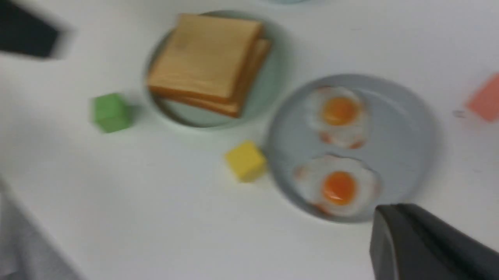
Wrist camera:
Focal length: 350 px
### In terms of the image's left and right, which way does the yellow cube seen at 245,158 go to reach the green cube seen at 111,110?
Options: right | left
left

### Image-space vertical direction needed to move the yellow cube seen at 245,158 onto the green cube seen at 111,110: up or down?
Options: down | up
up

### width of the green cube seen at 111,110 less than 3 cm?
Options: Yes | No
No

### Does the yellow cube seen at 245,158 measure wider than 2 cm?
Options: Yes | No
Yes

